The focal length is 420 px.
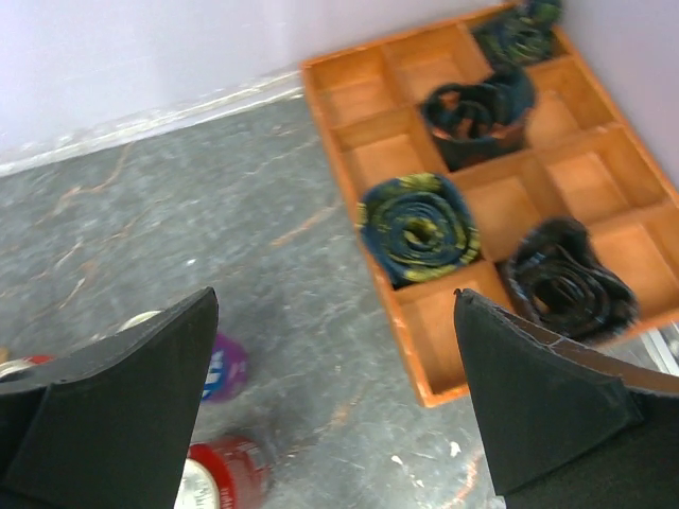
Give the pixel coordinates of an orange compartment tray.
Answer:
(424, 350)

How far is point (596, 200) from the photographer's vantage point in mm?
386

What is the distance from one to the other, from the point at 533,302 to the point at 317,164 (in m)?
0.242

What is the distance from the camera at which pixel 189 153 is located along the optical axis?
445 mm

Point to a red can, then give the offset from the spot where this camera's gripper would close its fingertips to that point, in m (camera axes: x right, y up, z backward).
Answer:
(218, 477), offset (-0.070, -0.114, -0.093)

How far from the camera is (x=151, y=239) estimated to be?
41.2cm

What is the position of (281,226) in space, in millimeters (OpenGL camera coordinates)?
(-57, 29, -408)

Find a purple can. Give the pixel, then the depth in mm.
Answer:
(225, 366), 307 mm

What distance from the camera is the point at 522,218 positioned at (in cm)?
38.8

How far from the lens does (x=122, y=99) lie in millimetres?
418

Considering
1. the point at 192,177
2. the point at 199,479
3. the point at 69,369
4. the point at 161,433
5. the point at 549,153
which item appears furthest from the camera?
the point at 192,177

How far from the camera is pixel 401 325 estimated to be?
320 mm

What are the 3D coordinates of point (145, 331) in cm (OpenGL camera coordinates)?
(-4.8, -1.9, -10.2)

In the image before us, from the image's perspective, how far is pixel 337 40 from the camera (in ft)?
1.434

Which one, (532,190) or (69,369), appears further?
(532,190)

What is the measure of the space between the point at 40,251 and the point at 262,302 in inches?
9.38

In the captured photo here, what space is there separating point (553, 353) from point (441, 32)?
16.96 inches

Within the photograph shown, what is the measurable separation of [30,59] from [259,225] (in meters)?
0.244

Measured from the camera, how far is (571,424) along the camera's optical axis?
76 millimetres

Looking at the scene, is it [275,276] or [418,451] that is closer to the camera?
[418,451]
